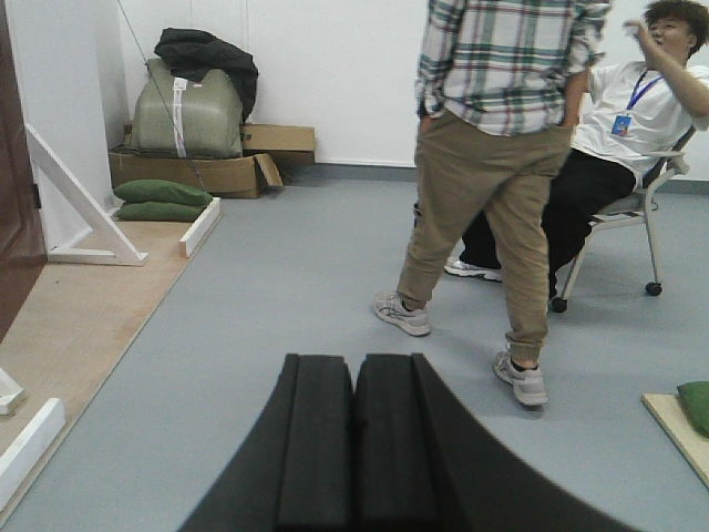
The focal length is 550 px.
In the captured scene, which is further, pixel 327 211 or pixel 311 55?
pixel 311 55

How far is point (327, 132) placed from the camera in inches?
147.42

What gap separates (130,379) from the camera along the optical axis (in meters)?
1.63

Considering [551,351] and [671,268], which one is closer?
[551,351]

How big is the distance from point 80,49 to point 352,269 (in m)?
1.59

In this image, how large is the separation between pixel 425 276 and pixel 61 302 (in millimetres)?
1327

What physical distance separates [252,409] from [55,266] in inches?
50.25

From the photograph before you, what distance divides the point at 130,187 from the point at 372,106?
165.8 centimetres

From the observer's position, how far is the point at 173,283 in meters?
2.21

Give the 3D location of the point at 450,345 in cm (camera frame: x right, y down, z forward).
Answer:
(33.1, 33.3, 189.7)

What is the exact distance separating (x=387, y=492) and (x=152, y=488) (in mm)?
1360

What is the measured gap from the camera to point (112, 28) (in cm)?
340.7

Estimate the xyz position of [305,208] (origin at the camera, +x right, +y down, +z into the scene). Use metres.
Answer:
(-0.286, -0.232, 3.184)

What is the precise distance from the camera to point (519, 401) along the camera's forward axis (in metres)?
1.62

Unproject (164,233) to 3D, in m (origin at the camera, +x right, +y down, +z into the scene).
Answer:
(-0.928, -0.076, 2.691)

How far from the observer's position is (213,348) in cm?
180.2

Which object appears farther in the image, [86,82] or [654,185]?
[86,82]

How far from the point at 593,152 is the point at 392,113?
69.45 inches

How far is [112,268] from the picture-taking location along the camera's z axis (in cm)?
229.8

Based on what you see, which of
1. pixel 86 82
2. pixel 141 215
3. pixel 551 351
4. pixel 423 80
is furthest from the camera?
pixel 141 215

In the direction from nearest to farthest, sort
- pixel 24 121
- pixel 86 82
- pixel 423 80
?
1. pixel 423 80
2. pixel 24 121
3. pixel 86 82

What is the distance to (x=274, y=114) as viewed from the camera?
3.71m

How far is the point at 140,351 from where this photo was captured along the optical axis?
1765mm
